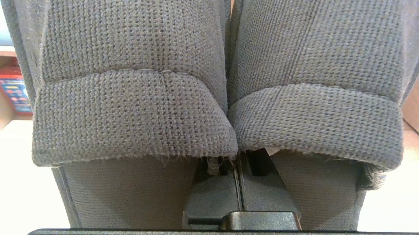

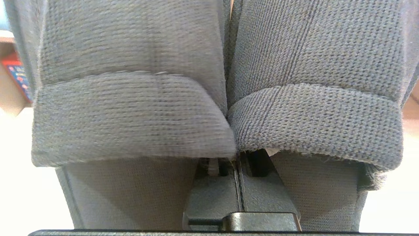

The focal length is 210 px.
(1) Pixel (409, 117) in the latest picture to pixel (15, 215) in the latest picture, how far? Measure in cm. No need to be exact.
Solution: 175 centimeters.
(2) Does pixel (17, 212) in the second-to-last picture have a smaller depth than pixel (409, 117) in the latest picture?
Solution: Yes.
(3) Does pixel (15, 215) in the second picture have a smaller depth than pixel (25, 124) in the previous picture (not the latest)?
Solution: Yes.
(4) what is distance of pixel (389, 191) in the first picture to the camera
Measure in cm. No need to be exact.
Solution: 88 centimeters.
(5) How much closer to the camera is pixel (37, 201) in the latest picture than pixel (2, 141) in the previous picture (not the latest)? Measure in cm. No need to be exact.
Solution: 13 centimeters.
